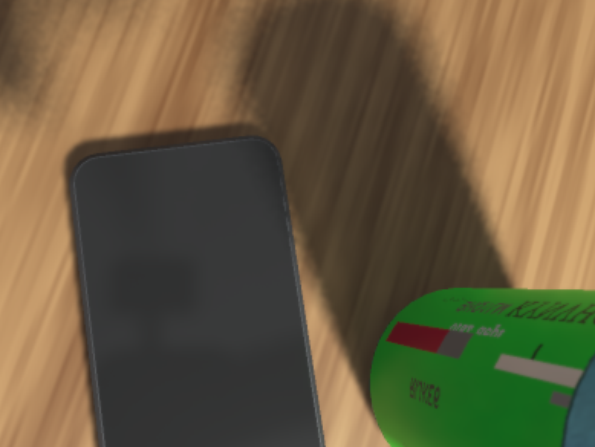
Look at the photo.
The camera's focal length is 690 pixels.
the phone located at column 195, row 320 camera range	8.9 inches
line length the point at column 65, row 389 to the can located at column 568, row 414	6.2 inches
lens-to-point at column 253, row 94 distance	9.7 inches
